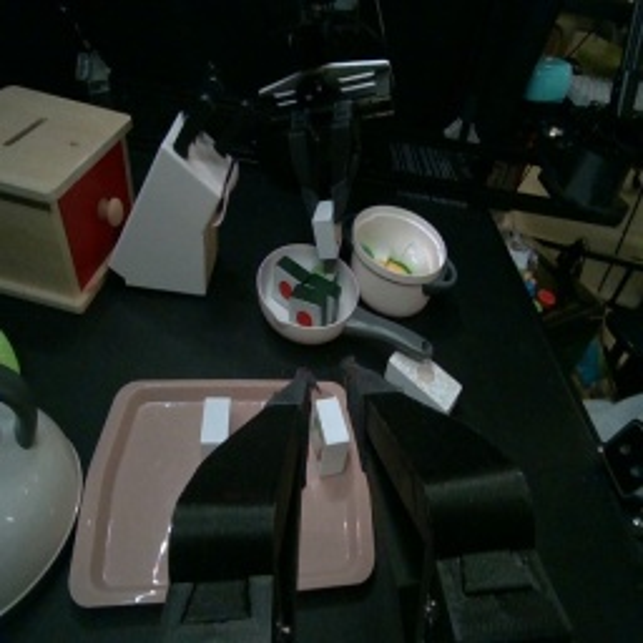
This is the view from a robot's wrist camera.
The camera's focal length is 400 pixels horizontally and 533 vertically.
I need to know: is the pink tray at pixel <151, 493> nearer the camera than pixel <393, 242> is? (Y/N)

Y.

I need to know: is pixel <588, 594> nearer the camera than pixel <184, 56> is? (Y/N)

Y.

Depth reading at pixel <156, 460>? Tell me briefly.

36.4cm or so.

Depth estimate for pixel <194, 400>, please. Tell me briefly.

Close to 40.7cm.

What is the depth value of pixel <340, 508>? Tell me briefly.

Roughly 36.3cm from the viewpoint.

